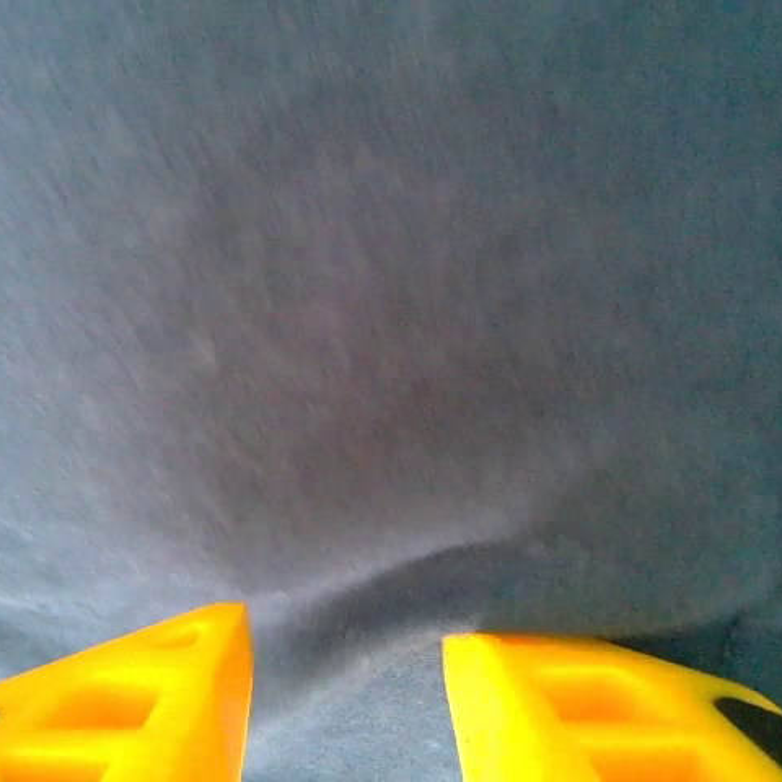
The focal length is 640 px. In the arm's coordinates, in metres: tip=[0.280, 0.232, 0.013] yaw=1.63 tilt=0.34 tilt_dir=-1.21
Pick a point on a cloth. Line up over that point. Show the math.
Cloth: at (398, 325)
Going straight down, the gripper lands at: (353, 621)
Offset right in the image: about 0.005 m
Offset up in the image: about 0.050 m
Image right, in the arm's axes = (cos(yaw), sin(yaw)) = (cos(1.63), sin(1.63)) = (-0.059, 0.998)
Image up, in the arm's axes = (-sin(yaw), cos(yaw)) = (-0.998, -0.059)
Move = offset right * image right + offset up * image up = 0.005 * (-0.059, 0.998) + 0.050 * (-0.998, -0.059) = (-0.050, 0.002) m
New position = tip + move = (0.280, 0.232) + (-0.050, 0.002) = (0.230, 0.234) m
Distance to move = sqrt((-0.050)^2 + 0.002^2) = 0.050 m
Already lined up (within 0.02 m)? 0.050 >= 0.02, so no
